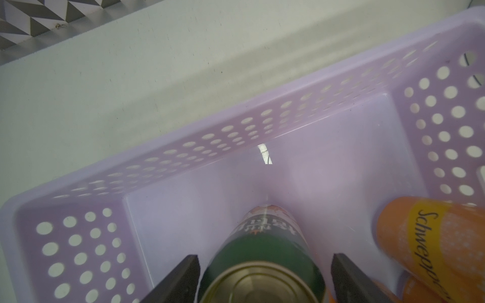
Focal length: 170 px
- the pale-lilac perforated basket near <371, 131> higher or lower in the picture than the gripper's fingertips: higher
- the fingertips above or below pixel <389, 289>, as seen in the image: above
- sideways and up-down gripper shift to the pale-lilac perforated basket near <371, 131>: right 4.8 inches and up 1.3 inches
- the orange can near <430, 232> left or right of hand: right
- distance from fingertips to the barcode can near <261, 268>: 1.3 inches
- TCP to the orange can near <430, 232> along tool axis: 1.0 inches
